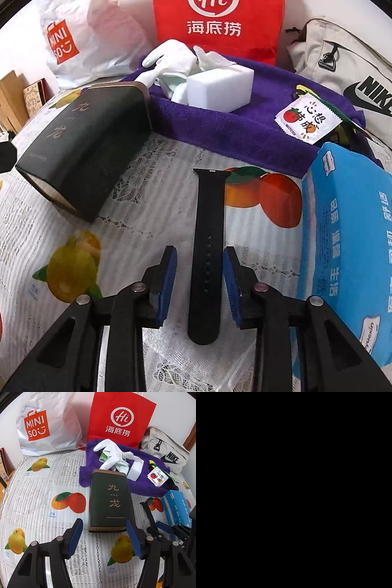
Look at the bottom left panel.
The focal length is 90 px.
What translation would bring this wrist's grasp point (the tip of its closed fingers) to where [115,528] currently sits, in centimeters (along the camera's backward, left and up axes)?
(-1.5, -1.9, -2.0)

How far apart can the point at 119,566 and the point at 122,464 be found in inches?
9.98

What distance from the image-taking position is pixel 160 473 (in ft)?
0.923

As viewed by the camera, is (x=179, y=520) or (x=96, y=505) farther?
(x=179, y=520)

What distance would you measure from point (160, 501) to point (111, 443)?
0.808ft

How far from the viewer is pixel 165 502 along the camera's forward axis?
0.236 m

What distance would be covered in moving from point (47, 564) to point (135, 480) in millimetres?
307

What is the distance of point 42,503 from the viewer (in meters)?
0.192

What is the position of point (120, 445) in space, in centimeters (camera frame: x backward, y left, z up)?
(-34.5, -8.9, 18.6)

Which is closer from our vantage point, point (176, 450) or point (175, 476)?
point (176, 450)

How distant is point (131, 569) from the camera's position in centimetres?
13.4

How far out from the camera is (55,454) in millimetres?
298

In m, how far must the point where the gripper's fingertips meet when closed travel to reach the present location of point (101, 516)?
0.011

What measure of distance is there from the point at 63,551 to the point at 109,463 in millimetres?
224

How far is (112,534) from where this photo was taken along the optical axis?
7.10 inches

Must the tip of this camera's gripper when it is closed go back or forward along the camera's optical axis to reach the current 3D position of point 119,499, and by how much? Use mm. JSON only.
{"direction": "forward", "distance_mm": 31}

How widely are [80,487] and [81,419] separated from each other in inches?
11.43

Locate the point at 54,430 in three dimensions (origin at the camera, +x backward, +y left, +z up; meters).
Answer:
(-0.207, 0.129, 0.173)

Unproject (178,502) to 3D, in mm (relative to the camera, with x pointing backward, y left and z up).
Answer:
(-194, -234, -32)

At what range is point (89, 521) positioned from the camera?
14.1 cm

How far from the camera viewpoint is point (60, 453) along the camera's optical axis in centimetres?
30.8

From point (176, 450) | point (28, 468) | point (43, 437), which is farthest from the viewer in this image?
point (176, 450)

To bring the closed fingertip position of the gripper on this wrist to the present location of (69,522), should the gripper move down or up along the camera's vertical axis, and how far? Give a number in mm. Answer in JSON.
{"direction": "down", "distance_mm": 23}

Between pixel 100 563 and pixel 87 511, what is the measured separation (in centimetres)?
11.8

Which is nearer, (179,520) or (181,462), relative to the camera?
(179,520)

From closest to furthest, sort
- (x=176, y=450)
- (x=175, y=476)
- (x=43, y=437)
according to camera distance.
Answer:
(x=43, y=437), (x=176, y=450), (x=175, y=476)

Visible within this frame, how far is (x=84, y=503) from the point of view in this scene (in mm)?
212
